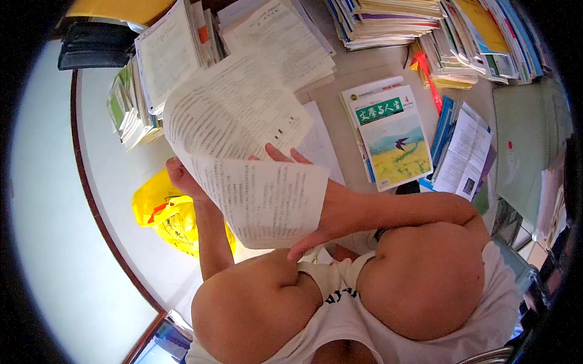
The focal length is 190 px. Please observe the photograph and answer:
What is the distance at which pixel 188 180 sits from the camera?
0.904ft

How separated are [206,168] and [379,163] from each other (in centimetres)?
43.2

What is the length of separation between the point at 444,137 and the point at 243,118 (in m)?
0.597

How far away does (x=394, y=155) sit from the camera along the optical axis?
45.7 centimetres

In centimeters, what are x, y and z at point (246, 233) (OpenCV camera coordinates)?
(-7.3, 7.8, 26.5)

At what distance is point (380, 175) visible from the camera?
18.83 inches

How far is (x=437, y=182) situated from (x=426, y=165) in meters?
0.105

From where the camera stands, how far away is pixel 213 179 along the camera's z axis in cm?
20.3

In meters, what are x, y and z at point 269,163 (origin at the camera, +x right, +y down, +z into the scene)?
(-0.028, -0.020, 0.206)

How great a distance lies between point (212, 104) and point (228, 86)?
85 mm

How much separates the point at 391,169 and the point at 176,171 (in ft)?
1.659

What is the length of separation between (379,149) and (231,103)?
37.7cm

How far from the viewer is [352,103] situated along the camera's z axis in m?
0.434

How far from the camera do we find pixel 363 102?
427 mm

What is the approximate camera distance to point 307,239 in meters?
0.261

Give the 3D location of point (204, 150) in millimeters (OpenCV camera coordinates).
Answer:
(-104, -35, 194)

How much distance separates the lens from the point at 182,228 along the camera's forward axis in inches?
22.96

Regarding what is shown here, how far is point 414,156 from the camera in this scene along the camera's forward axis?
1.464 feet
